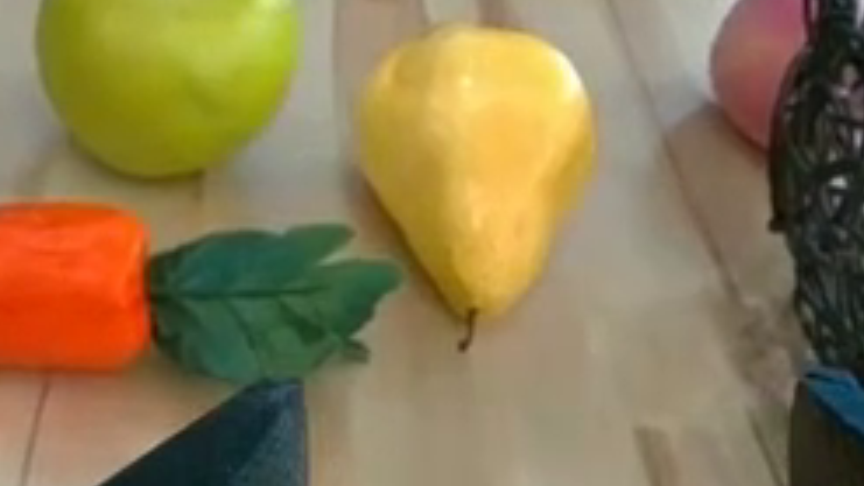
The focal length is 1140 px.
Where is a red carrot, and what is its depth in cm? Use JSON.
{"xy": [19, 284], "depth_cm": 26.3}
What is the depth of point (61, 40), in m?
0.323
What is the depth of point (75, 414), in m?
0.279
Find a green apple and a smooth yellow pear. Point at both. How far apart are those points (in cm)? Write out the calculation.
Green apple: pixel (166, 12), depth ~ 31.7 cm
Smooth yellow pear: pixel (477, 117), depth ~ 34.2 cm
Gap in the image plane ~ 9.1 cm
Depth gap = 34.2 - 31.7 = 2.5 cm
Total distance = sqrt(gap in the image plane**2 + depth gap**2) = sqrt(9.1**2 + 2.5**2) = 9.4 cm
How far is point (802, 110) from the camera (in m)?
0.371
